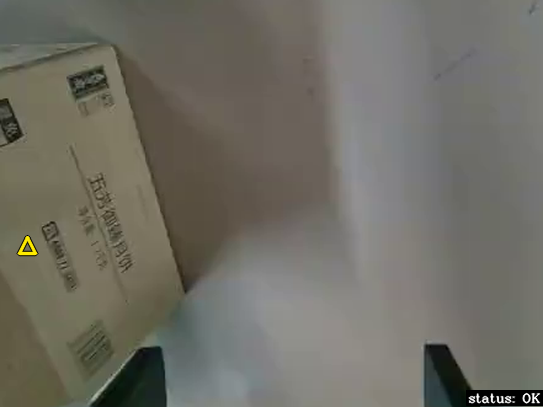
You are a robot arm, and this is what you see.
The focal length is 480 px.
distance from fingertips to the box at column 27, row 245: 381 millimetres.
